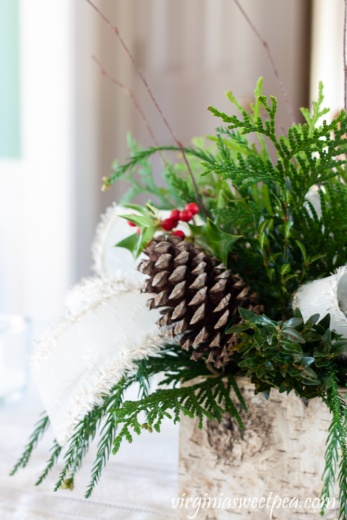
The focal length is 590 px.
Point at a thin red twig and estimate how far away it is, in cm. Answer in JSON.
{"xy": [135, 103], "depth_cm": 48.0}
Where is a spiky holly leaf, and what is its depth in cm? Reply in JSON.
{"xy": [214, 239], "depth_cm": 43.2}
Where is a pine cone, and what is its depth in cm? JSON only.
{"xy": [195, 295], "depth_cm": 40.8}
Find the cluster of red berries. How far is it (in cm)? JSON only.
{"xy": [176, 218], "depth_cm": 46.7}
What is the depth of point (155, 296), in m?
0.424
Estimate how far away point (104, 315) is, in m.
0.457
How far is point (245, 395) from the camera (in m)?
0.436
